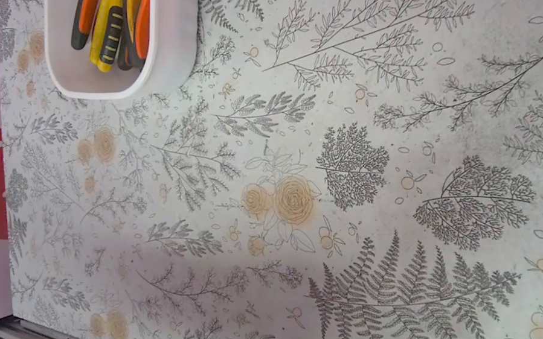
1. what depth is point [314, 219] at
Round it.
It's 33 cm away.
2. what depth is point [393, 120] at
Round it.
It's 29 cm away.
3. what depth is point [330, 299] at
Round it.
It's 32 cm away.
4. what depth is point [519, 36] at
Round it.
It's 24 cm away.
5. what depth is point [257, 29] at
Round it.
It's 34 cm away.
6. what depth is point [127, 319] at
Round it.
It's 46 cm away.
